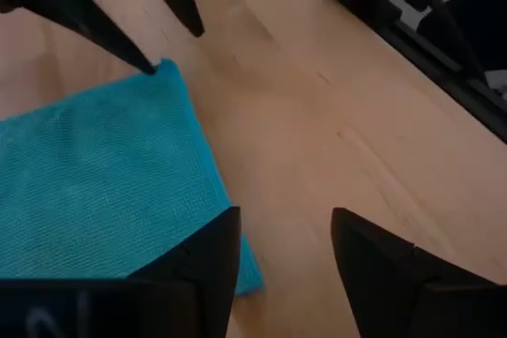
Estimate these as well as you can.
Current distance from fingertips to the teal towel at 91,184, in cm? 11.3
